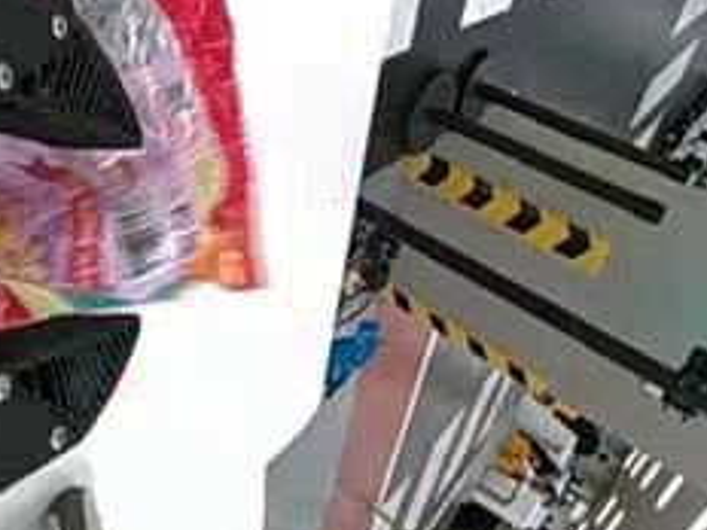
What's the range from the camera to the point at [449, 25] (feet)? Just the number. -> 7.3
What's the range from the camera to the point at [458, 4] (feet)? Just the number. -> 7.2
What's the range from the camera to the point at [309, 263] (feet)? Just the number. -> 1.8
